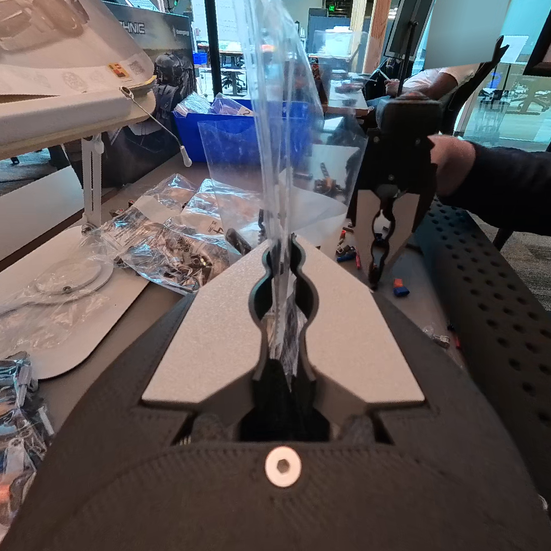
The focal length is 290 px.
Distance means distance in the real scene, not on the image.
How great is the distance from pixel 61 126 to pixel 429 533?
315 mm

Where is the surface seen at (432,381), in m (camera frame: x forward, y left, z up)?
(0.067, -0.037, -0.025)

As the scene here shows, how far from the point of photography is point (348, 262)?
36.8 centimetres

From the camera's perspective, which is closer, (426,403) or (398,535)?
(398,535)

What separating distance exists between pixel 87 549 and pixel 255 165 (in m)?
0.317

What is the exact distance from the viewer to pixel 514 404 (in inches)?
7.97

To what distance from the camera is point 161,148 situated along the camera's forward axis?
63.5cm

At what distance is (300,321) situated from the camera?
22.3 cm

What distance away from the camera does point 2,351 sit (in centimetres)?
25.3

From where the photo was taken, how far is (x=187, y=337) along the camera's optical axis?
8.0 centimetres

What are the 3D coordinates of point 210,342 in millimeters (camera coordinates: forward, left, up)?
(79, 18, -18)

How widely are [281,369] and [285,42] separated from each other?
0.191 metres

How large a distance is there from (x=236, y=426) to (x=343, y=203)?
0.165 m

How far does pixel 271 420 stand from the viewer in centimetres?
20.8

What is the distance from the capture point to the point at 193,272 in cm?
29.8

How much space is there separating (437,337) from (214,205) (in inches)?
12.65

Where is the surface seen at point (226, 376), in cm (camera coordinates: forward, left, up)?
(6.9, 1.2, -2.4)

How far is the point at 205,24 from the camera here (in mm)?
4673

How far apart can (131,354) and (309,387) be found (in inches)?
1.83
